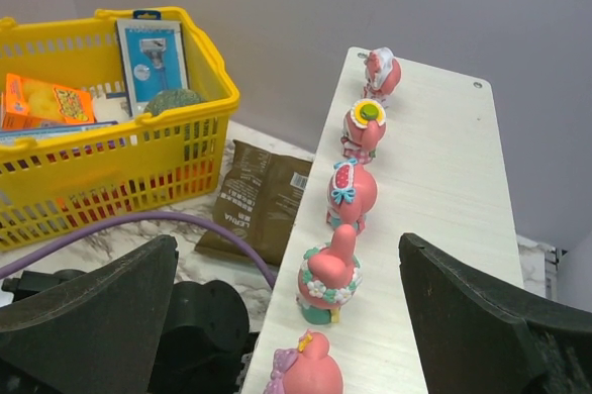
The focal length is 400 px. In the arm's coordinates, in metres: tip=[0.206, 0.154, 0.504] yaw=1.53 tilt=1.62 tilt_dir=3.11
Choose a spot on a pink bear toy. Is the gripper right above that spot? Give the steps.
Pink bear toy: pixel (304, 390)
Spot straight below the gripper: (261, 373)
Gap right in the picture ≈ 0.020 m
Gap up in the picture ≈ -0.025 m
Picture right, in the arm's axes = (cos(yaw), sin(yaw)) = (cos(1.53), sin(1.53)) = (0.041, 0.999)
Picture up, in the arm's axes = (-sin(yaw), cos(yaw)) = (-0.999, 0.041)
Move = gap right · picture right + gap up · picture up = 0.020 · (0.041, 0.999) + (-0.025) · (-0.999, 0.041) = (0.026, 0.019) m
Target = tip + move = (0.206, 0.154) + (0.026, 0.019) = (0.232, 0.173) m
Length of the move = √(0.026² + 0.019²) = 0.032 m
Lined up (within 0.02 m)? 0.032 ≥ 0.02, so no
